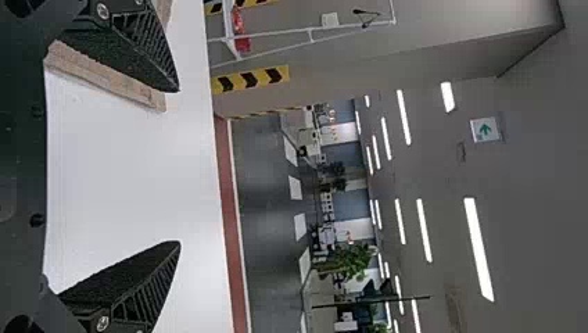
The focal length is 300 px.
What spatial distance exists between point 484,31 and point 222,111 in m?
2.203

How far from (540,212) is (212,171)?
2958 mm

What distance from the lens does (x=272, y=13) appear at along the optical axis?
2330mm

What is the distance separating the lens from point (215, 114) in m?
2.915

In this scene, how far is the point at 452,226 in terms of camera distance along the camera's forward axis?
15.109 ft

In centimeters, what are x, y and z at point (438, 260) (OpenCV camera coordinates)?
(259.5, 175.5, 553.4)

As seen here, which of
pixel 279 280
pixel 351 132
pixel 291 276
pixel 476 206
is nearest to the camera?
pixel 476 206

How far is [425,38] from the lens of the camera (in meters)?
2.125

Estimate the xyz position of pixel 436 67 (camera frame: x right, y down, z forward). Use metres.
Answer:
(1.127, -0.802, 2.452)

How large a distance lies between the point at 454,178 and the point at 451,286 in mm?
2043

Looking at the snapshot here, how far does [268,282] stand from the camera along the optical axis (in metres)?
3.913

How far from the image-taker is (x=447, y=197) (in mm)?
4657

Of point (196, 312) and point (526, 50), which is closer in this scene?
point (196, 312)

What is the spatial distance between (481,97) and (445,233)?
101.92 inches

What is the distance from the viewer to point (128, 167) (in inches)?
13.72

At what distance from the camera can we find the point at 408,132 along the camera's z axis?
6422 mm

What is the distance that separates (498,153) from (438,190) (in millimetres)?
2080

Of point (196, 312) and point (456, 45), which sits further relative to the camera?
point (456, 45)

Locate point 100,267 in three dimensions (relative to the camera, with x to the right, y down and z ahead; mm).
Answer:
(-191, 98, 288)

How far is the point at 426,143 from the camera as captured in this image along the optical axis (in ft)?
17.490

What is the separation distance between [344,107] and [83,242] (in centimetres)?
1082.4

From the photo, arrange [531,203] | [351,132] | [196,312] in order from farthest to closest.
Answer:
[351,132], [531,203], [196,312]
